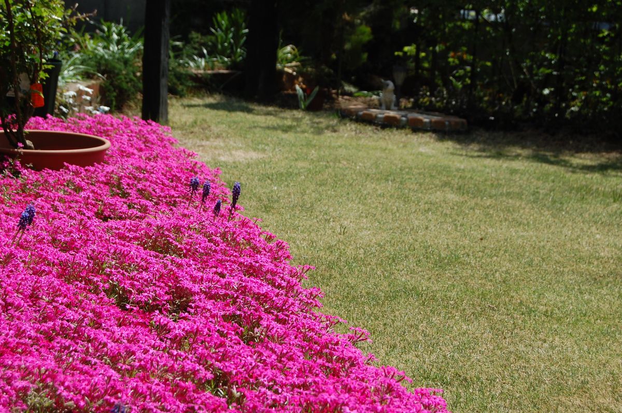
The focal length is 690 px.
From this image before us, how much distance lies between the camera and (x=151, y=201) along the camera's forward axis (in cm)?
461

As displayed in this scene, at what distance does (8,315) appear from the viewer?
248 cm

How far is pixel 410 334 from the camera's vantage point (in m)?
3.56

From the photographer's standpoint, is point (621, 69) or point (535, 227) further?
point (621, 69)

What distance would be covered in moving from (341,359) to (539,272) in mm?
2507

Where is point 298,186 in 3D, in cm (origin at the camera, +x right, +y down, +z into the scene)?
(-12, -19, 659)

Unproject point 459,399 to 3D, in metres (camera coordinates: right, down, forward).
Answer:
(0.63, 0.82, 2.95)

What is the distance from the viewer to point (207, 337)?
8.48 feet

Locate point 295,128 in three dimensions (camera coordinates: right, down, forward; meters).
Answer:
(-0.24, -1.16, 10.32)

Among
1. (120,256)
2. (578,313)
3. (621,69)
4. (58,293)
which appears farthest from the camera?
(621,69)

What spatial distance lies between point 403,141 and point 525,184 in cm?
272

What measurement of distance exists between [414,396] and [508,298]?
77.0 inches

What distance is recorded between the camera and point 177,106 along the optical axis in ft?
38.0

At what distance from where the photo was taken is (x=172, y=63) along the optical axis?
1286cm

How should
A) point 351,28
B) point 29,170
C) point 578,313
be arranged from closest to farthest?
1. point 578,313
2. point 29,170
3. point 351,28

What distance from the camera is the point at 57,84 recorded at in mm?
7797

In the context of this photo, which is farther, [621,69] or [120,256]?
[621,69]

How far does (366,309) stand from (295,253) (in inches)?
36.3

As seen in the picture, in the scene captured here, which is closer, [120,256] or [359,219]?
[120,256]

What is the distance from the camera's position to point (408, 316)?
377cm

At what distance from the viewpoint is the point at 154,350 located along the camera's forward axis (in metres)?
2.44

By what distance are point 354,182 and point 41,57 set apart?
312 centimetres

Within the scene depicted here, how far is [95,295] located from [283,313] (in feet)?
2.59
